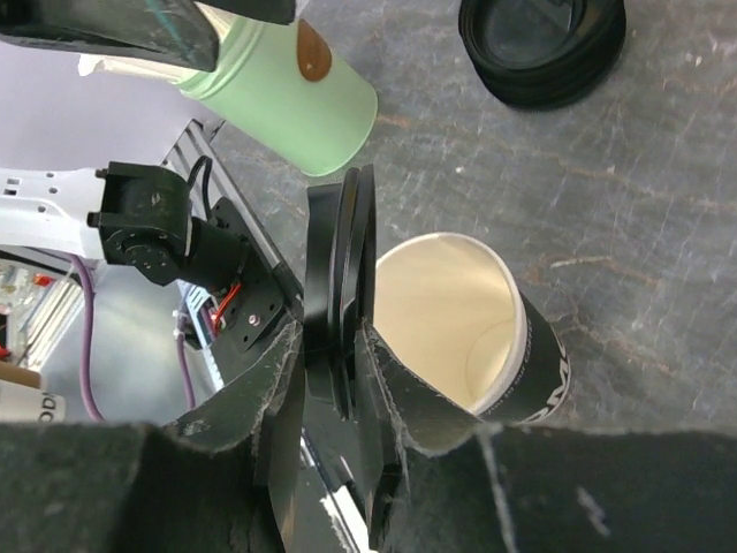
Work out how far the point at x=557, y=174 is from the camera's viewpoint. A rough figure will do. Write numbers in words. Thirteen inches.
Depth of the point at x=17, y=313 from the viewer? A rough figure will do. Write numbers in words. Thirty-seven inches.
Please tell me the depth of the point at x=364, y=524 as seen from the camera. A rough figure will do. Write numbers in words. Thirteen inches.
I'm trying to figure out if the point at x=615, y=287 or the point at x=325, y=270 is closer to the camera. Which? The point at x=325, y=270.
